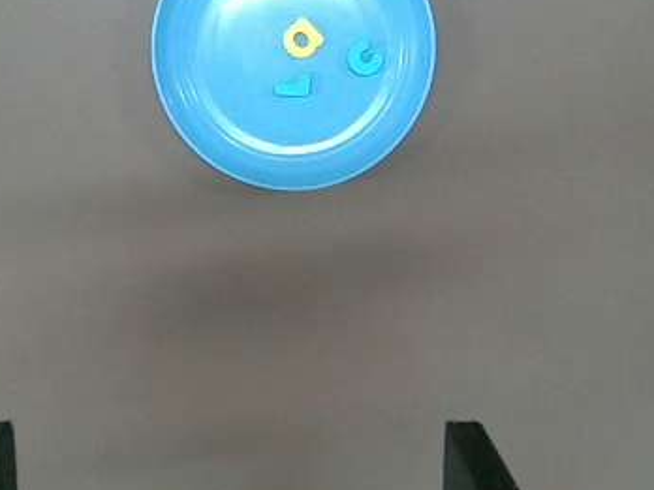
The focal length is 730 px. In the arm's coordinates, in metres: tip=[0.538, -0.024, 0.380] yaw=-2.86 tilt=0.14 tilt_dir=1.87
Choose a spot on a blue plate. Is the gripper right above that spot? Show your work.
Blue plate: pixel (295, 30)
Going straight down, the gripper lands at: (262, 131)
Offset right in the image ≈ 0.026 m
Offset up in the image ≈ 0.073 m
Image right, in the arm's axes = (cos(yaw), sin(yaw)) = (cos(-2.86), sin(-2.86)) = (-0.961, -0.278)
Image up, in the arm's axes = (-sin(yaw), cos(yaw)) = (0.278, -0.961)
Move = offset right × image right + offset up × image up = 0.026 × (-0.961, -0.278) + 0.073 × (0.278, -0.961) = (-0.005, -0.077) m
Goal = tip + move = (0.538, -0.024) + (-0.005, -0.077) = (0.533, -0.101) m
Length of the move = √((-0.005)² + (-0.077)²) = 0.077 m
Lined up (within 0.02 m)? 0.077 ≥ 0.02, so no
